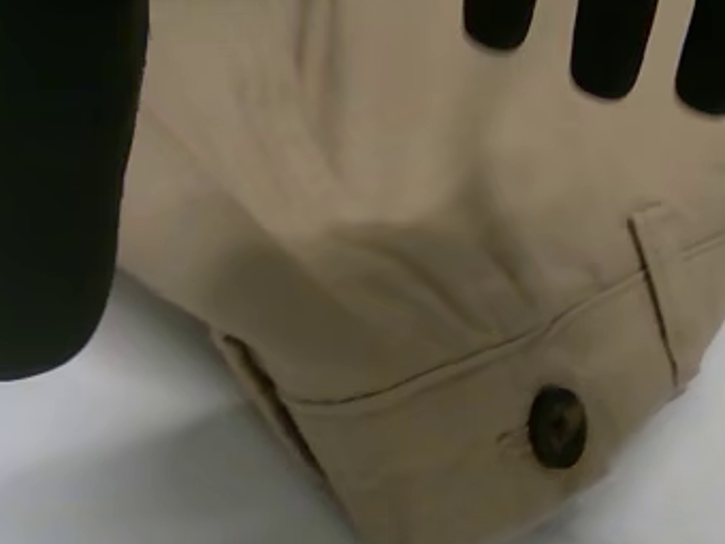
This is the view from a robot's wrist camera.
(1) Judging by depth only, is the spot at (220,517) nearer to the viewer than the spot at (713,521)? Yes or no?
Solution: yes
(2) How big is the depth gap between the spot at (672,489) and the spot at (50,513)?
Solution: 5.0 cm
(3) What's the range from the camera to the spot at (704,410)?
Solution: 27.0 cm
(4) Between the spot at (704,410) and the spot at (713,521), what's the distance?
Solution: 4.5 cm
